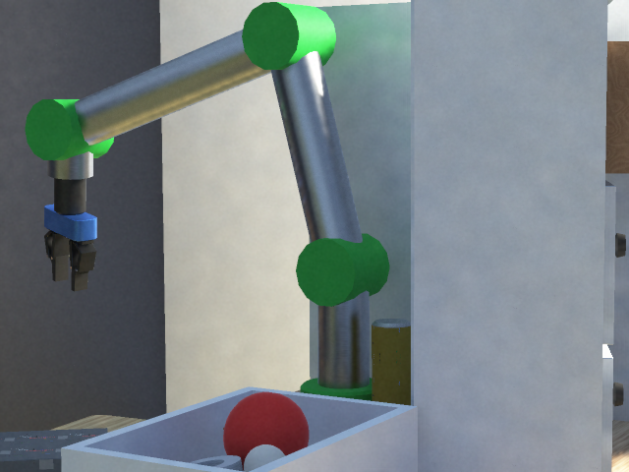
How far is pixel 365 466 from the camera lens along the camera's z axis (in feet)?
4.095

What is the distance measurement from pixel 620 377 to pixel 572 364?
494 millimetres

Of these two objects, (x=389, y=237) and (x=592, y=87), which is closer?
(x=592, y=87)

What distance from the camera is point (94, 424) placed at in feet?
5.875

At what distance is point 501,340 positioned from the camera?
4.371 ft

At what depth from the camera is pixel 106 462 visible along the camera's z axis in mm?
1158

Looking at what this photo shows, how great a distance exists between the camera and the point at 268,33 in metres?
1.830

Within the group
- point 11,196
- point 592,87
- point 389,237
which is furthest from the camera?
point 11,196

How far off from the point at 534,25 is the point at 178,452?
0.537 metres

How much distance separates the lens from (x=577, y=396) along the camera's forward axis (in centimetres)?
132.7

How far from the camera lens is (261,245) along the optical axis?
4.908m

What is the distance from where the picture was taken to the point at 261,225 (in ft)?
16.078

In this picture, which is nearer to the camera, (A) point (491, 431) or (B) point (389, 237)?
(A) point (491, 431)

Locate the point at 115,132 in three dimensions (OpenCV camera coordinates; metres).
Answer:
(-0.294, -0.153, 1.998)

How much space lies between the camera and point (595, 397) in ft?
4.348

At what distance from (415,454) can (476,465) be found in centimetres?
6.3

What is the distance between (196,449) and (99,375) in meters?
3.728

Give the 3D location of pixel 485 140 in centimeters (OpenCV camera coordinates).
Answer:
(16.6, -9.3, 131.6)

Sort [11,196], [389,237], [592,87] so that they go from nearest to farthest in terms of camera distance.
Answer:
1. [592,87]
2. [389,237]
3. [11,196]

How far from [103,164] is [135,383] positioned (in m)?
0.845

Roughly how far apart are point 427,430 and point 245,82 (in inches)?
28.43

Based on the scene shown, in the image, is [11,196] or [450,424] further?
[11,196]

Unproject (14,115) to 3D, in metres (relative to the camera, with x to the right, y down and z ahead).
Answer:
(-1.026, -0.411, 4.615)
